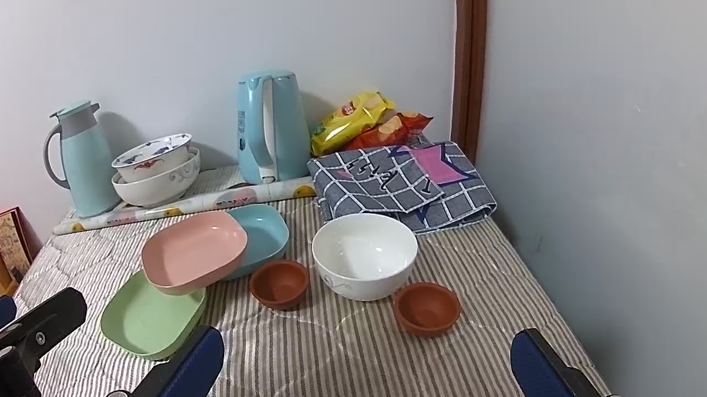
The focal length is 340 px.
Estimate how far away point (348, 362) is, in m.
0.330
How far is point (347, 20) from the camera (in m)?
0.602
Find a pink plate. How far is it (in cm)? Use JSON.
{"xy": [194, 254], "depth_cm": 41.7}
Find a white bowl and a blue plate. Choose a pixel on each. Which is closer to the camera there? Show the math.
White bowl: pixel (364, 254), depth ≈ 43.3 cm
Blue plate: pixel (265, 237), depth ≈ 48.9 cm
Compare the depths: 43.3 < 48.9
Answer: white bowl
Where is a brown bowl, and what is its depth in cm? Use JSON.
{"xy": [280, 284], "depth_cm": 40.8}
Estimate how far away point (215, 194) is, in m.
0.555
